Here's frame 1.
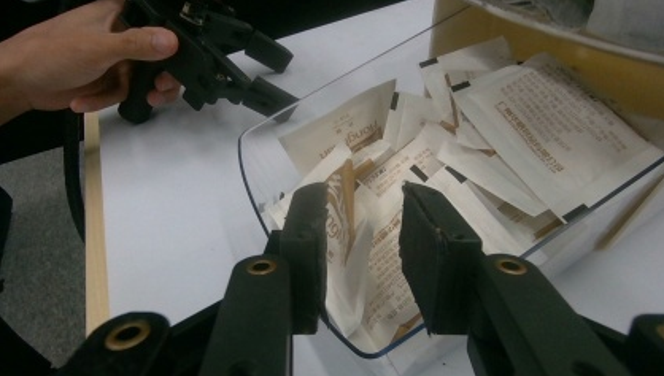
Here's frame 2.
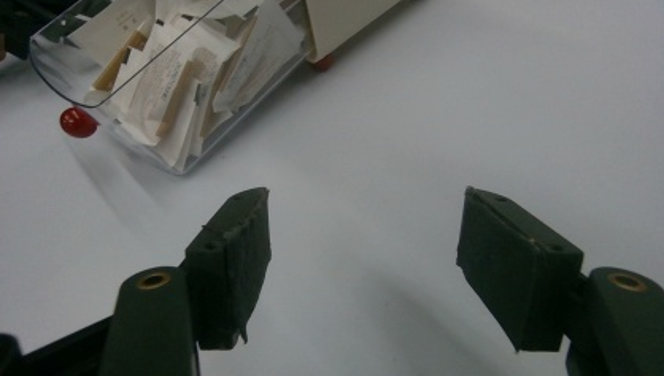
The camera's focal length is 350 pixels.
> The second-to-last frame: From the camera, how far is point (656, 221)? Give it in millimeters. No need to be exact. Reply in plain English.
The distance between the lens and point (656, 221) is 180 millimeters.
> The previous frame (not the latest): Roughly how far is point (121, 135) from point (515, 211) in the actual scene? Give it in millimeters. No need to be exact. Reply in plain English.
Straight-line distance, point (121, 135) to point (515, 211): 290 millimeters.
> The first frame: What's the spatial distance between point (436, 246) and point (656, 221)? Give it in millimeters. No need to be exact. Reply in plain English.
The distance from point (436, 246) to point (656, 221) is 182 millimeters.
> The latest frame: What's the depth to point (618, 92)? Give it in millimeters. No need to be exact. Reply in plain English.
The distance from the camera to point (618, 92) is 183 millimeters.
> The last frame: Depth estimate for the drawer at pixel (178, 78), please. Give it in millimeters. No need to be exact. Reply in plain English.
In camera coordinates, the drawer at pixel (178, 78) has a depth of 172 millimeters.
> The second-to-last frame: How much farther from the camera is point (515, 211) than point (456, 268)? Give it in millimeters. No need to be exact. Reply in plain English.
Point (515, 211) is farther from the camera than point (456, 268) by 55 millimeters.
